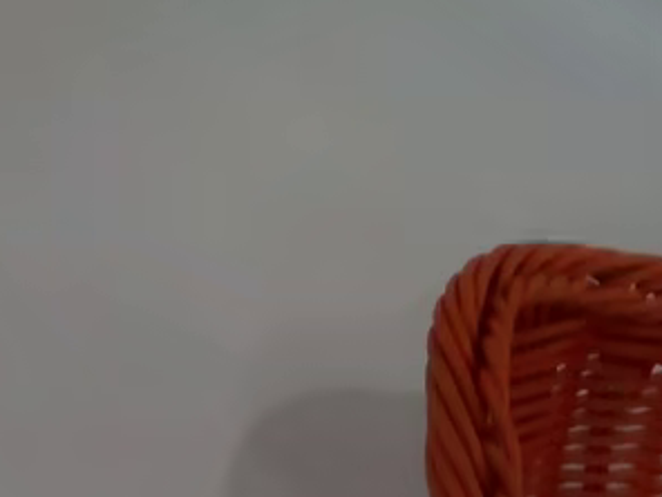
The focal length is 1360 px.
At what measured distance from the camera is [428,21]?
0.508 meters

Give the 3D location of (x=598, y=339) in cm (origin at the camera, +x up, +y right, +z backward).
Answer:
(-2.2, 6.5, -34.2)

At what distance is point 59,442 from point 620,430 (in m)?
0.149

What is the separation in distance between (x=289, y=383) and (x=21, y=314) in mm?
81

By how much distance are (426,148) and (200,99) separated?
7.9 cm

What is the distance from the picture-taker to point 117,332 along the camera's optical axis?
1.302 feet

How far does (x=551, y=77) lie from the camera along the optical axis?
0.500 metres

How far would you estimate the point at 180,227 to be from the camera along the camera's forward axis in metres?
0.426

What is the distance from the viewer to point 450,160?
465 millimetres

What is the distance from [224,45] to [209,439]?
161mm

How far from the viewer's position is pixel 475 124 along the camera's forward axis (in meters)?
0.477

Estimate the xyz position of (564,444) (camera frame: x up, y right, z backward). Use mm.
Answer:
(-51, 60, -361)

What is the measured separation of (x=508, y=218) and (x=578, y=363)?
0.113 metres

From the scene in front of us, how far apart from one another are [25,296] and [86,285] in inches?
0.72

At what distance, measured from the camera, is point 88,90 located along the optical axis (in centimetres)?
45.5

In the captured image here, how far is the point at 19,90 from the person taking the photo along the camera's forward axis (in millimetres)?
448

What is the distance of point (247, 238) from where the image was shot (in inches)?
16.85

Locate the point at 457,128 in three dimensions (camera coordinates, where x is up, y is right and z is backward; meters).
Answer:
(0.042, 0.044, -0.475)
